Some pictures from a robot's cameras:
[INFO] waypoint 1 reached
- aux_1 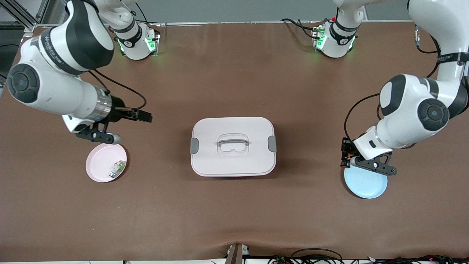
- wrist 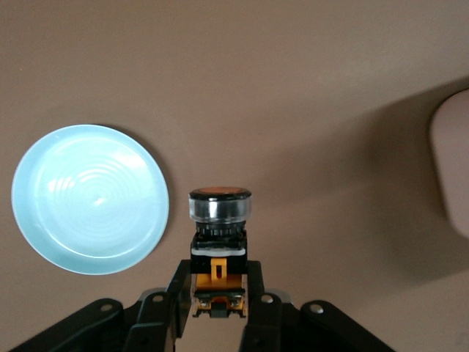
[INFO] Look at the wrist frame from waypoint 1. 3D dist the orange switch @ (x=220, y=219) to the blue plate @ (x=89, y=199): 27.5 cm
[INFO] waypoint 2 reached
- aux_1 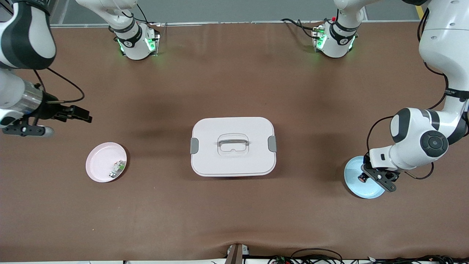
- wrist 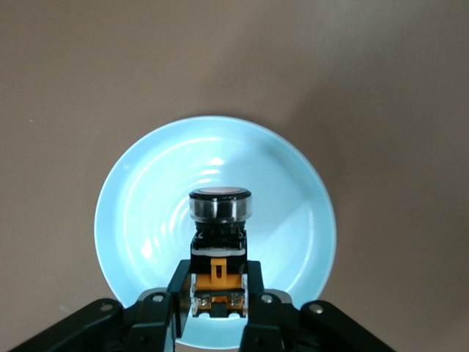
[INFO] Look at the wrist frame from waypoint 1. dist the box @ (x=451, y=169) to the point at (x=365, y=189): 9.8 cm
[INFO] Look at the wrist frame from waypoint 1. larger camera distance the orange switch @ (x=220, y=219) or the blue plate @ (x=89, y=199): the blue plate
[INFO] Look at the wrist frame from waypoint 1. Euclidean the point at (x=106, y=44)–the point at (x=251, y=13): 17.6 cm
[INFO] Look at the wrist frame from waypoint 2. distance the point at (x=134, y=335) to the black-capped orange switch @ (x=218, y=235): 6.5 cm
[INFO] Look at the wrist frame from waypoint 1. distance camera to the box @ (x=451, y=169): 33.7 cm
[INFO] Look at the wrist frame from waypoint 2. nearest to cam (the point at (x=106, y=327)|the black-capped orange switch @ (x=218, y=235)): the point at (x=106, y=327)
